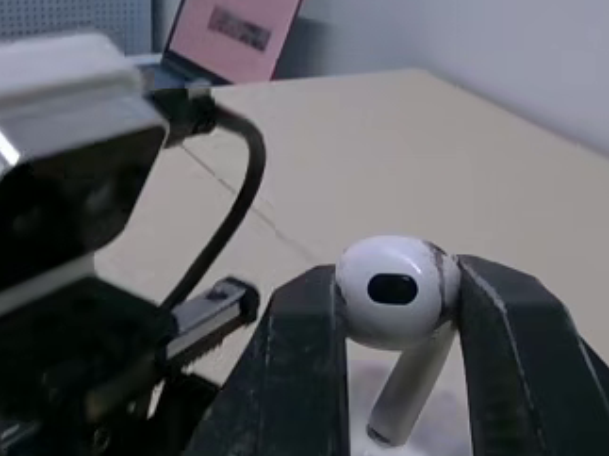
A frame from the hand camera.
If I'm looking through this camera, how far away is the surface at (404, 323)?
10 cm
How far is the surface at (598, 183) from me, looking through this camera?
70 cm
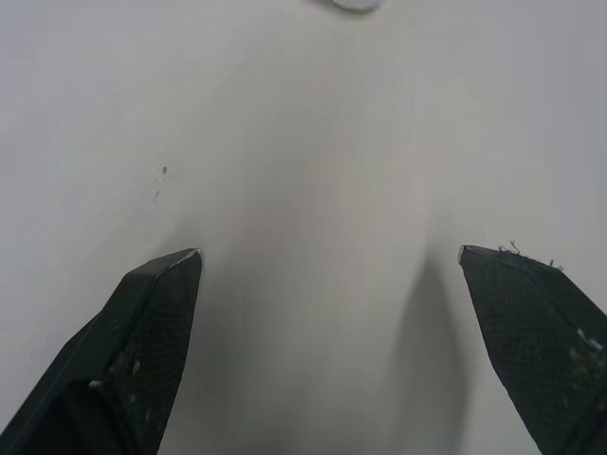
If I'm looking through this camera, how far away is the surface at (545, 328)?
7 cm
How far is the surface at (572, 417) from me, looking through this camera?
6 cm
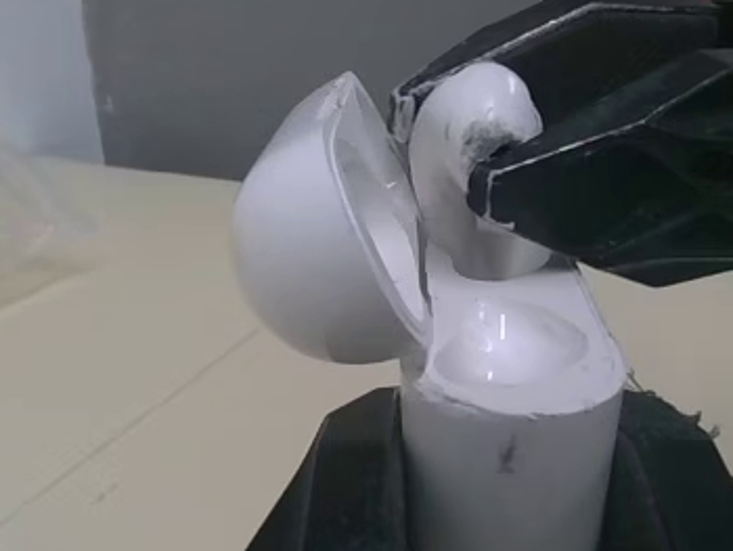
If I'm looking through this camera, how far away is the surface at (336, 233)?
7 cm
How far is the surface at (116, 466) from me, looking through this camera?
33 cm
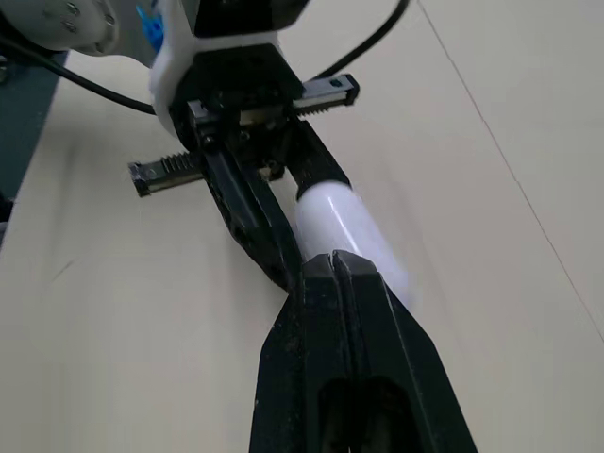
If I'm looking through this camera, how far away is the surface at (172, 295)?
23 cm
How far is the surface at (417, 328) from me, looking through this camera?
7 cm
